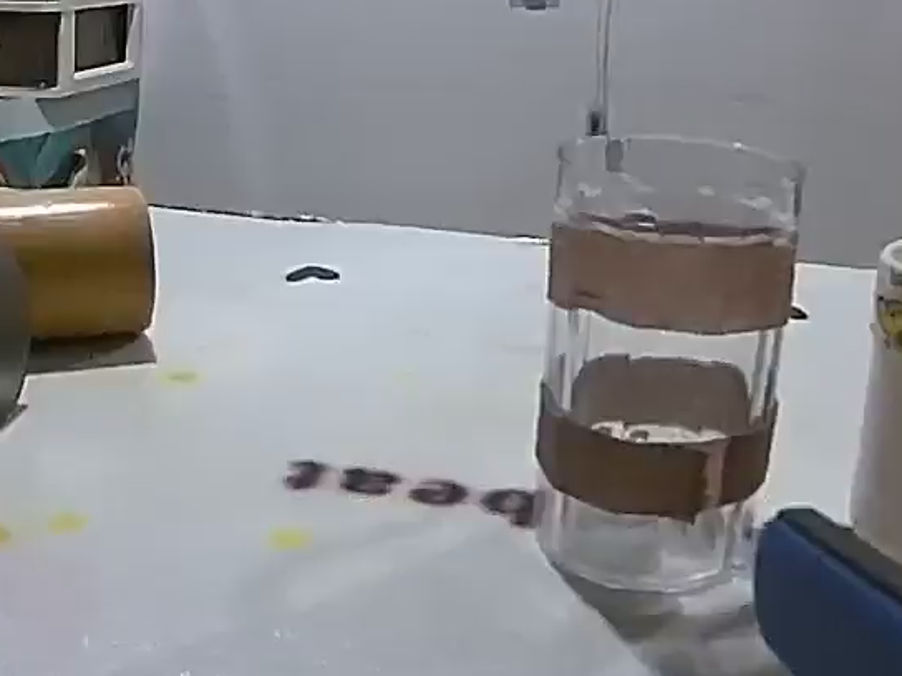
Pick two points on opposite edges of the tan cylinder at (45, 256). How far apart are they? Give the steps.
True span ~ 6.9 cm
Endpoints: (44, 191), (47, 340)
Apparent span = sqrt((47 - 44)**2 + (340 - 191)**2) = 149 px
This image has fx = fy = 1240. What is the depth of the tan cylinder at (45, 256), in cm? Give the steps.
Depth = focal length * true span / apparent span = 1240 * 6.9 / 149 = 57.4 cm
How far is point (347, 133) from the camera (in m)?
1.458
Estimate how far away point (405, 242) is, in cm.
76.7
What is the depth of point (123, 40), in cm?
146.7
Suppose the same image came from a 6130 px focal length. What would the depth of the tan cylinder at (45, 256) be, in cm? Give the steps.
Depth = focal length * true span / apparent span = 6130 * 6.9 / 149 = 283.9 cm
